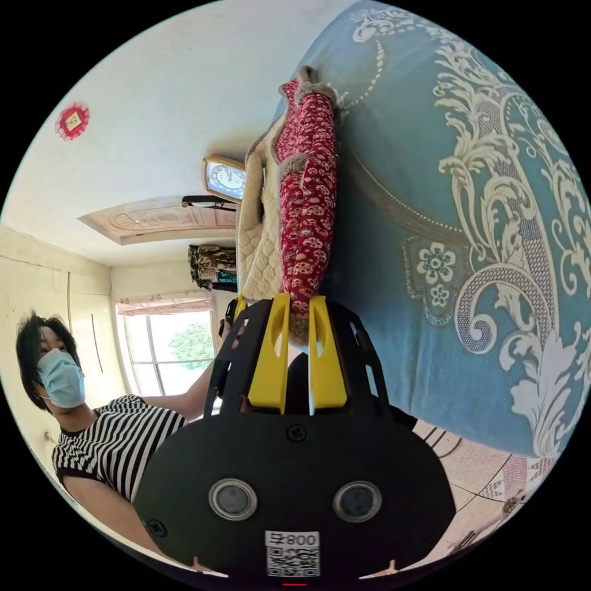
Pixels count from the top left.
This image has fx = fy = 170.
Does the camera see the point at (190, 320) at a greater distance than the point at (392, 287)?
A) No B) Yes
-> B
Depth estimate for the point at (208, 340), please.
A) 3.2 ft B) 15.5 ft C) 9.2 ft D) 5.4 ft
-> C
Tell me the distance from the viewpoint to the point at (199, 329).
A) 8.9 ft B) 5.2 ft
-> A
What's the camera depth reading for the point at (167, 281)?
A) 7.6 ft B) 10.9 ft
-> A
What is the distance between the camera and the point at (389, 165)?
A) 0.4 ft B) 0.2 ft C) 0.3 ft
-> A
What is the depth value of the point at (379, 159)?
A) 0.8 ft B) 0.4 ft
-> B
